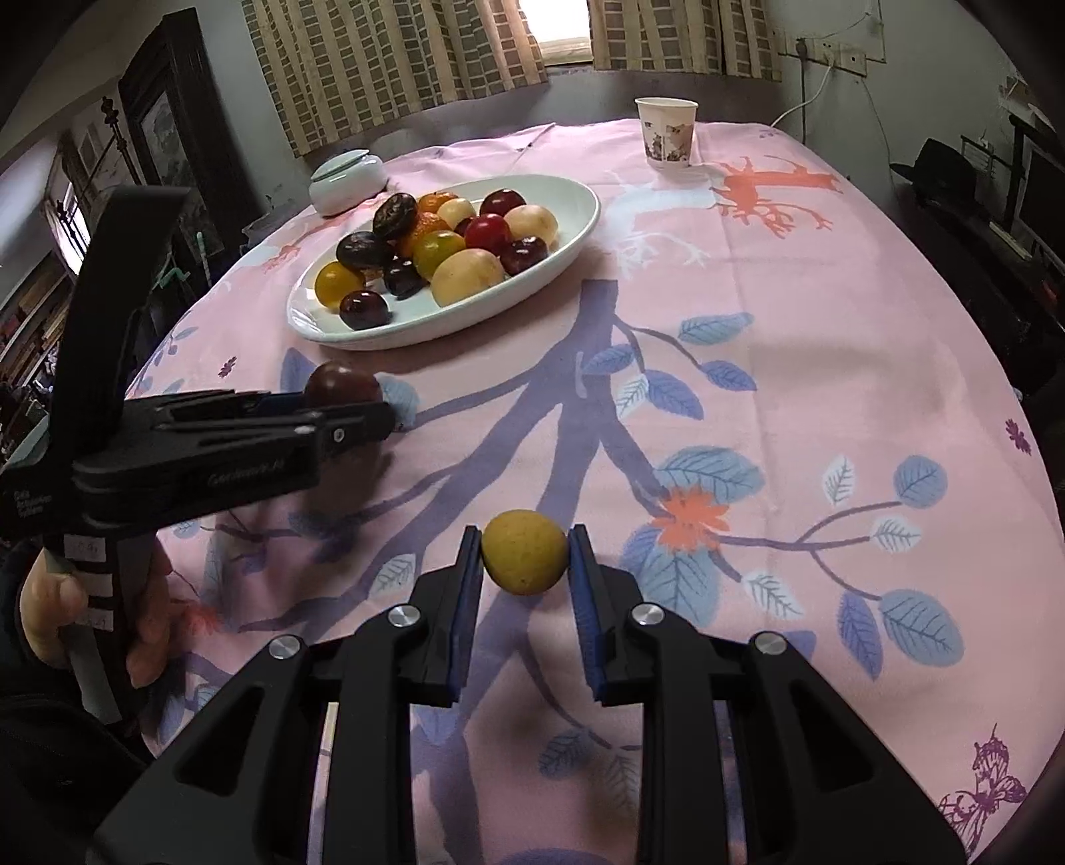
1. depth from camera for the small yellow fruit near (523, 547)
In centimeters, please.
Close to 10.8 centimeters.
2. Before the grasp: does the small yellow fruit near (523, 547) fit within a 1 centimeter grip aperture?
No
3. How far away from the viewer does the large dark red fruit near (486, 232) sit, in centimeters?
24.2 centimeters or so.
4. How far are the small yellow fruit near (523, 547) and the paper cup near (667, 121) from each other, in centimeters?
The distance is about 45.8 centimeters.
